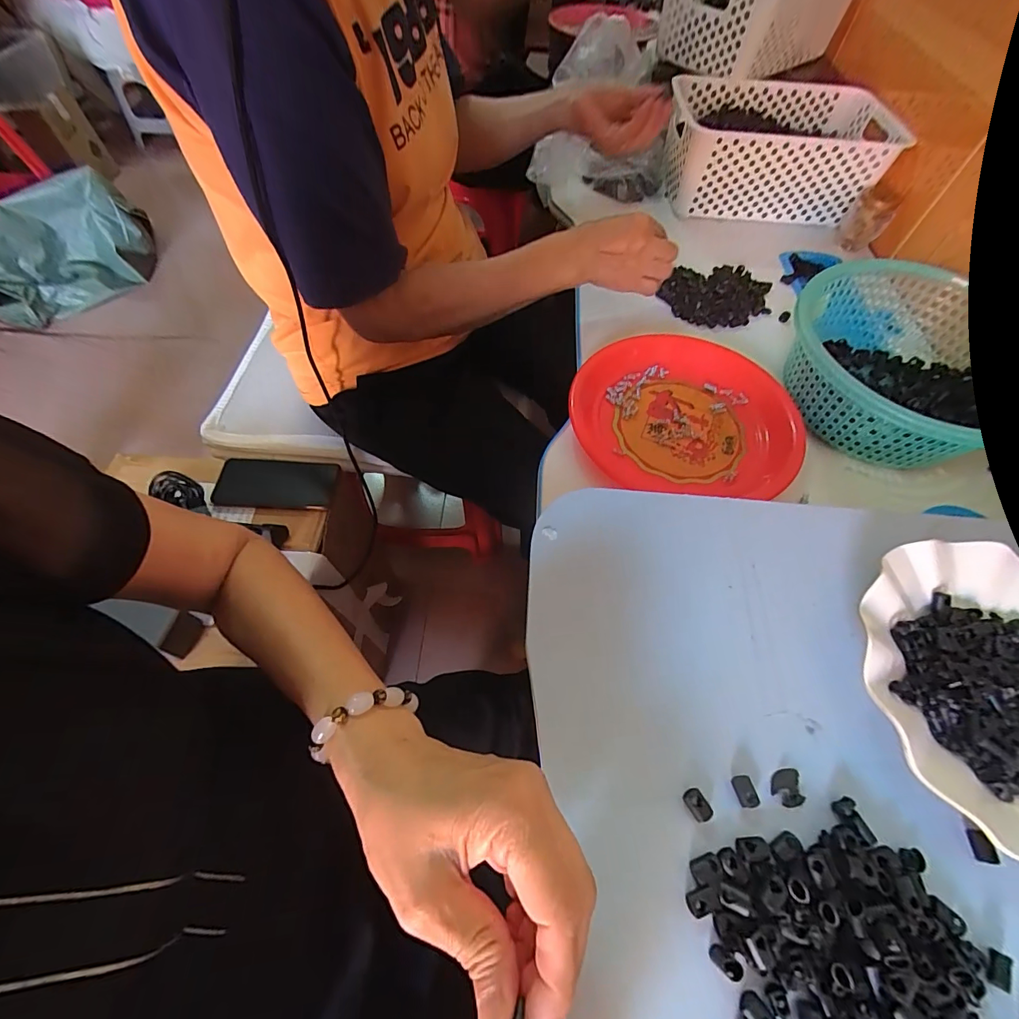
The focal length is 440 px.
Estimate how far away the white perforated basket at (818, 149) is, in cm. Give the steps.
Opposite edges: (668, 126), (914, 143)
Actual size ~ 36.9 cm
Size in the image = sqrt((914 - 668)**2 + (143 - 126)**2) = 247 px
Depth = focal length * actual size / size in the image = 440 * 36.9 / 247 = 65.7 cm
